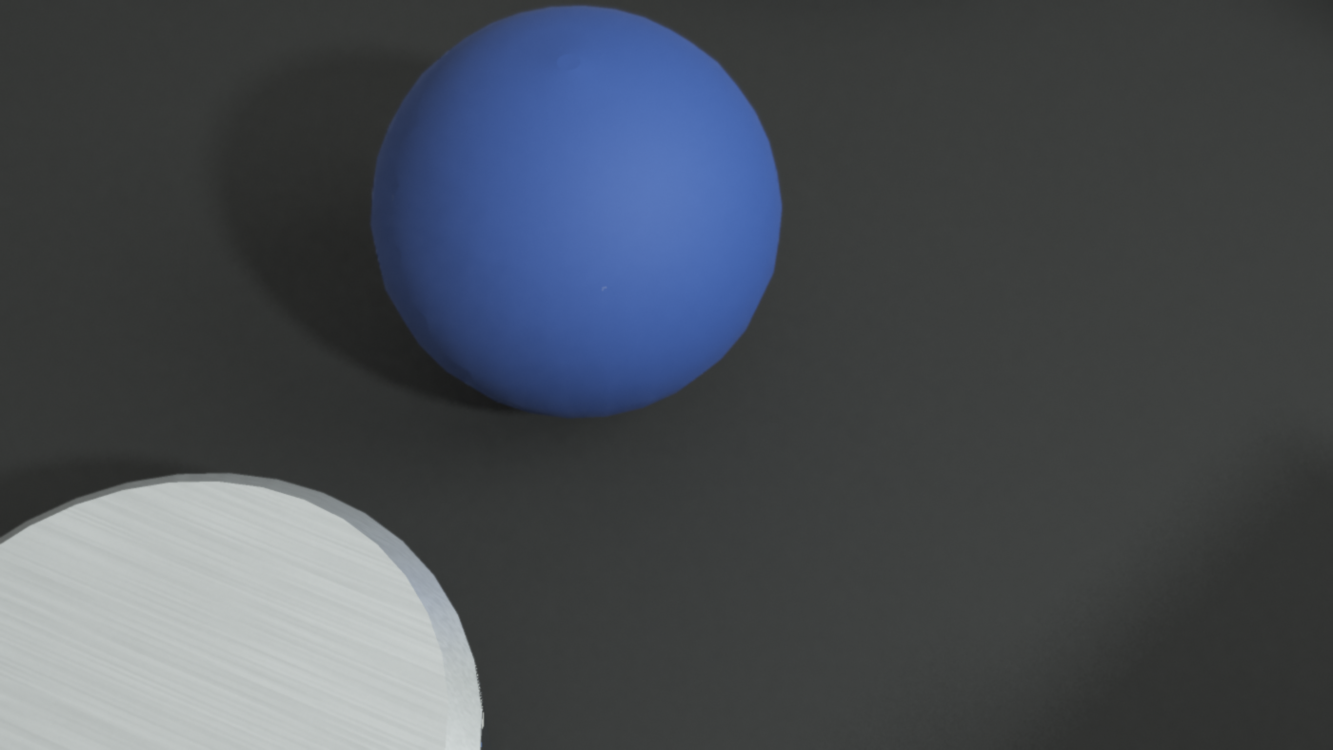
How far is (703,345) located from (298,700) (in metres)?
0.082

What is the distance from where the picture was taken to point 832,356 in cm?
29.5

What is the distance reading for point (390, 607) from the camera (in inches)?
8.86

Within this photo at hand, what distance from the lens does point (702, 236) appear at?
0.801 feet

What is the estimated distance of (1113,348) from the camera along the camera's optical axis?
29.6 centimetres

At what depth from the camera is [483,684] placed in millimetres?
256

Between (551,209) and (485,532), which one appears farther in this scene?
(485,532)

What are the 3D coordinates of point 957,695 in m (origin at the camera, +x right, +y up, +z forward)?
(0.045, -0.050, 0.256)

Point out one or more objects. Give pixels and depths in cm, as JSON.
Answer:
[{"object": "ball", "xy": [576, 211], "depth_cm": 23.7}]

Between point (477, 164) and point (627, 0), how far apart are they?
0.124 metres

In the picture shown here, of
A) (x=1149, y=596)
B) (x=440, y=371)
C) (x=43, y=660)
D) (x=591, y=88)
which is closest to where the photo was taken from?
(x=43, y=660)

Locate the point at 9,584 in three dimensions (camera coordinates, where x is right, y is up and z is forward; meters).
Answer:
(-0.090, -0.029, 0.227)

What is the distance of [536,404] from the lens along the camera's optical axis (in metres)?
0.260

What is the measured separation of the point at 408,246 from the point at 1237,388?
148 mm

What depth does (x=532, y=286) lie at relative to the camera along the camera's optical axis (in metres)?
0.240

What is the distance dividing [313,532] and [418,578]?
1.7 centimetres

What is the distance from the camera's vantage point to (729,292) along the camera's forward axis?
252 mm

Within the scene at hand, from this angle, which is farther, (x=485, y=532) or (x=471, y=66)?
(x=485, y=532)
